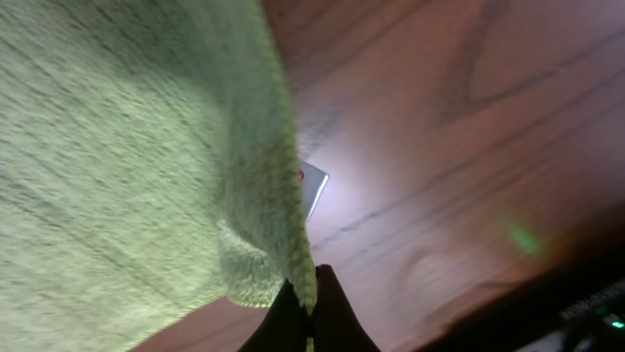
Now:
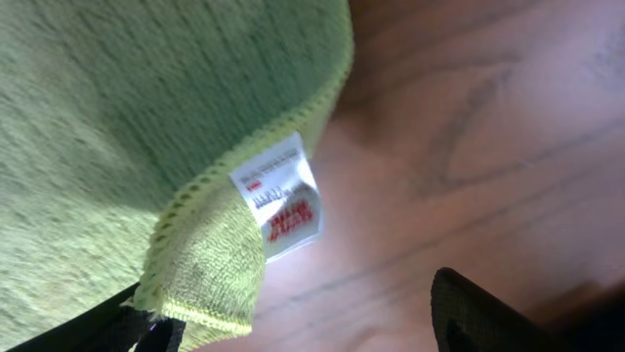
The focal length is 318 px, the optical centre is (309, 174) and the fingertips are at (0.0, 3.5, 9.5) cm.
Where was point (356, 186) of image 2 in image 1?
[379, 120]
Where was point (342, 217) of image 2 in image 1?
[369, 150]
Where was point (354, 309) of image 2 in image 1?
[402, 234]
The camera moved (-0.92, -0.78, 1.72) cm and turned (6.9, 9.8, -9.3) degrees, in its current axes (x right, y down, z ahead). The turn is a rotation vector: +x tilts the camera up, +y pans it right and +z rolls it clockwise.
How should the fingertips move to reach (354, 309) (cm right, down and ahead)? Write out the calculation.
Same point in image 1: (402, 234)
Lens distortion: small
With the camera's turn undone = (402, 234) rotated by (-6.9, -9.8, 9.3) degrees = (334, 282)
Disparity in y = 282 - 309 = -27 px
Pixels from centre = 282 - 174 = 108 px
Depth = (focal length * move down - pixels from centre * move ahead) / disparity = (318 * (-0.78) - 108 * 1.72) / (-27) = (-248.04 - 185.76) / (-27) = -433.8 / (-27) = 16.1 cm
Right of the camera = (x - centre x) * depth / focal length = (354 - 309) * 16.1 / 318 = 2.3 cm
Down from the camera = (y - centre y) * depth / focal length = (309 - 174) * 16.1 / 318 = 6.8 cm
From the fingertips = (right, down, depth) - fingertips = (2.3, 6.8, 16.1) - (0.0, 3.5, 9.5) = (2.3, 3.3, 6.6) cm
If I closed now, would that point be between the fingertips? no
